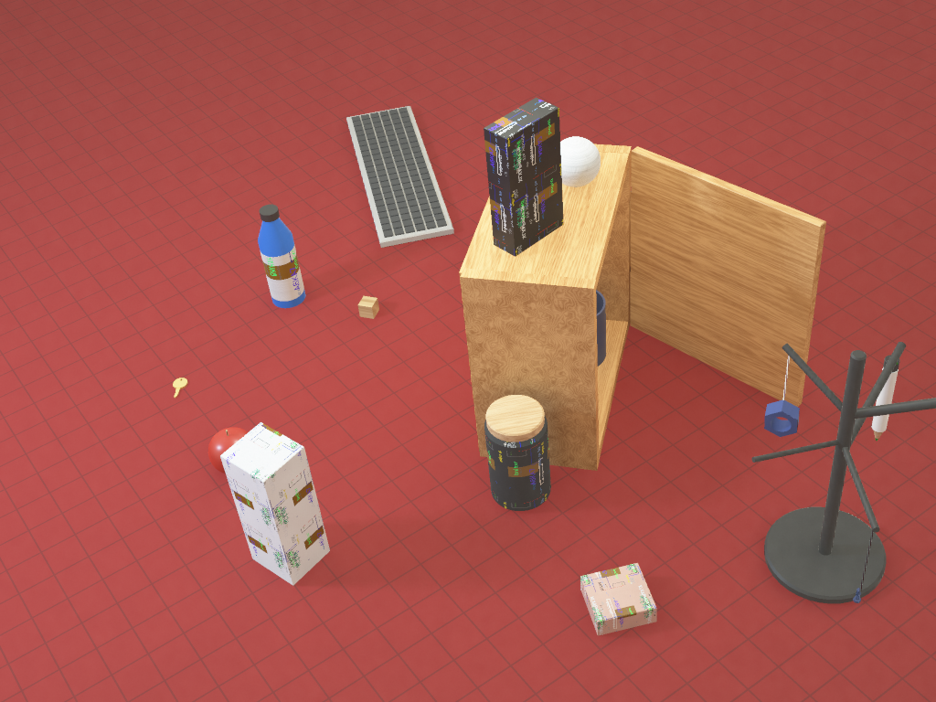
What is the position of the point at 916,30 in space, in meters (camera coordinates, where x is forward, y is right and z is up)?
(2.541, 0.926, 0.662)

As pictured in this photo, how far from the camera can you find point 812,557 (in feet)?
5.092

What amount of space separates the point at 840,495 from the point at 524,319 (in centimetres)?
44.0

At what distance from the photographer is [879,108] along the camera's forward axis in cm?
233.5

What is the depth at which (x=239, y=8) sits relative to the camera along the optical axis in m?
2.881

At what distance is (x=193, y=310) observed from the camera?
2051mm

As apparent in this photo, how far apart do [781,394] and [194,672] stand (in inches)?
35.09

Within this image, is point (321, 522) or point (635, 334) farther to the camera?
point (635, 334)

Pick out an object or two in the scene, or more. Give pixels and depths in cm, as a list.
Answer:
- cube (368,307): 198.1 cm

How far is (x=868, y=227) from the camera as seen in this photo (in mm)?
2066

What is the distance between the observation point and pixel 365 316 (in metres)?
1.998

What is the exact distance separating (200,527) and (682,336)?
75.6cm

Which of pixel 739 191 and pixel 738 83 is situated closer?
pixel 739 191

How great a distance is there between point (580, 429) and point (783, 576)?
32.4 centimetres

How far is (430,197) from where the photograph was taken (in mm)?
2208

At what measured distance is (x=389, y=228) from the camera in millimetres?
2147

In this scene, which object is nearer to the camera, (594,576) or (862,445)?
(594,576)

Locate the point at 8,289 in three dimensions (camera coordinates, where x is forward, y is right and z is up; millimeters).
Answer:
(2138, -798, 107)
